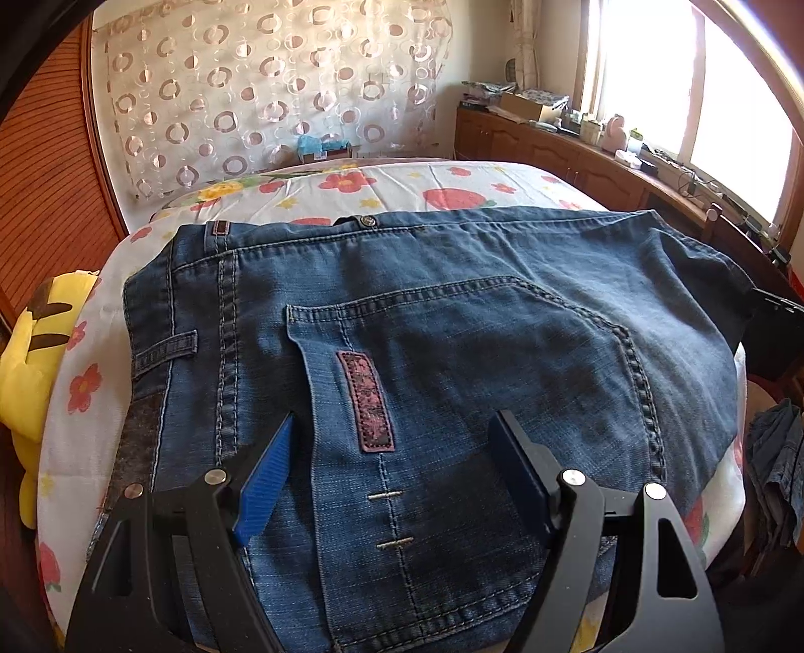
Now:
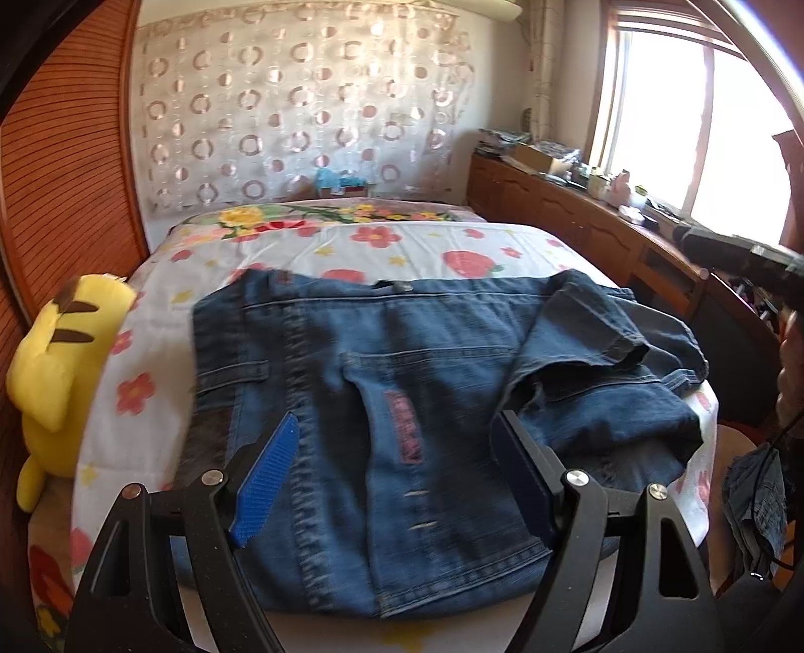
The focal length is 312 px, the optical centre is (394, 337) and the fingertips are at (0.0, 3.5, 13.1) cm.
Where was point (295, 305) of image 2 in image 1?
[230, 257]
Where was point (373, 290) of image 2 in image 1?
[328, 228]
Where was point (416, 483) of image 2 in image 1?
[384, 481]
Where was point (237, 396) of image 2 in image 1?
[168, 377]
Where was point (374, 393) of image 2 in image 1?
[322, 356]
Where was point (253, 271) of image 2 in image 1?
[186, 227]
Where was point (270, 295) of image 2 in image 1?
[203, 250]
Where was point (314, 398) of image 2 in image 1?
[248, 369]
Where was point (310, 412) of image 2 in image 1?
[241, 390]
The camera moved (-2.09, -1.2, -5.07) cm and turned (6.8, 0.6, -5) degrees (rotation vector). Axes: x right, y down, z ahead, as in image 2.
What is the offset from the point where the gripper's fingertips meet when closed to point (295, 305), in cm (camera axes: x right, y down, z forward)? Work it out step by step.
In image 1: (230, 257)
Lens distortion: too large to triangulate
Estimated depth ≈ 21.0 cm
Right of the camera ≈ -7.0 cm
Down from the camera ≈ -2.3 cm
Offset = (right, down, depth) - fingertips = (-7.0, -2.3, 21.0) - (0.0, 3.5, 13.1) = (-7.0, -5.8, 7.9) cm
Is that point where the fingertips would close? no
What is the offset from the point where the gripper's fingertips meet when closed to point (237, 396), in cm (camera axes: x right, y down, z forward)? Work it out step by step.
In image 1: (168, 377)
Lens distortion: too large to triangulate
Estimated depth ≈ 17.3 cm
Right of the camera ≈ -9.7 cm
Down from the camera ≈ 3.6 cm
Offset = (right, down, depth) - fingertips = (-9.7, 3.6, 17.3) - (0.0, 3.5, 13.1) = (-9.7, 0.1, 4.2) cm
Is that point where the fingertips would close? no
